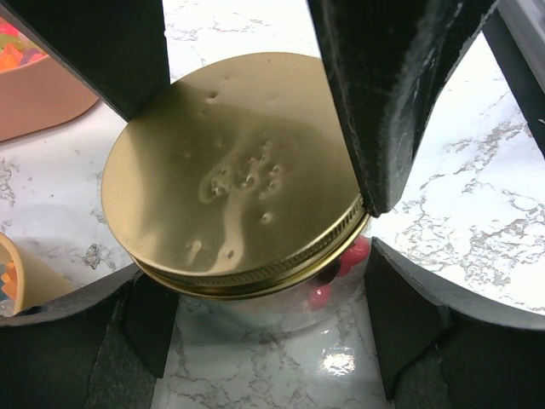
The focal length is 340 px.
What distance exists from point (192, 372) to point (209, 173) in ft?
0.275

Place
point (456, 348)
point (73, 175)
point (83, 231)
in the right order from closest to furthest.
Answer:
1. point (456, 348)
2. point (83, 231)
3. point (73, 175)

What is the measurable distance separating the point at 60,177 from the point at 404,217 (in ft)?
0.610

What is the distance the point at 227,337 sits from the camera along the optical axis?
5.31 inches

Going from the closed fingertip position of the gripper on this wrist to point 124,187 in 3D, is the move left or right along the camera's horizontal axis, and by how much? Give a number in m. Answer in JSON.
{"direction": "left", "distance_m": 0.041}

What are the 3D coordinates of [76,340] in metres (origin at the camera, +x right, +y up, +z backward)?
(-0.041, -0.028, -0.068)

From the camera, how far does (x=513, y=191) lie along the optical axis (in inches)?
6.63

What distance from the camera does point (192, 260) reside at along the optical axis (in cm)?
7.8

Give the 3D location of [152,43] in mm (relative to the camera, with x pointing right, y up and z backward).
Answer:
(-41, 54, -110)

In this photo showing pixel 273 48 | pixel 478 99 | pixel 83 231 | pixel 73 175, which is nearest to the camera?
pixel 83 231

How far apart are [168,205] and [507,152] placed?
7.27 inches

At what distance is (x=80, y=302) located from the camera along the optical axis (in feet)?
0.262

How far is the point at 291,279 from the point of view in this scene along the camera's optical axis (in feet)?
0.262

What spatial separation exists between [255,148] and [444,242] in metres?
0.110

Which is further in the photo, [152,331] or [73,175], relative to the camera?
[73,175]

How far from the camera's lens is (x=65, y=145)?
199 millimetres

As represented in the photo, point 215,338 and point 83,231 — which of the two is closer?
point 215,338

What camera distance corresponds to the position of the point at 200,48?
0.819ft

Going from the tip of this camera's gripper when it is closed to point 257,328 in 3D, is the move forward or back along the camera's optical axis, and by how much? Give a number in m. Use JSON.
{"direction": "back", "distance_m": 0.020}

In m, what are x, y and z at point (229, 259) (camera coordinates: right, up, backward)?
(-0.011, -0.012, -0.076)

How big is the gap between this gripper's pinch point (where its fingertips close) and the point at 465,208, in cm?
9.7

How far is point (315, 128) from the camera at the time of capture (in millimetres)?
90

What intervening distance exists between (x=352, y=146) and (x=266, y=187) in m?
0.028

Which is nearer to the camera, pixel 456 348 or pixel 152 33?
pixel 456 348

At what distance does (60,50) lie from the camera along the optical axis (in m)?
0.087

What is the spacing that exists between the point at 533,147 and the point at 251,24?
0.214 meters

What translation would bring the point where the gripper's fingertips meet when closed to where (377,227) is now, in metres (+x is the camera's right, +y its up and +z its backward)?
(0.050, 0.008, -0.010)
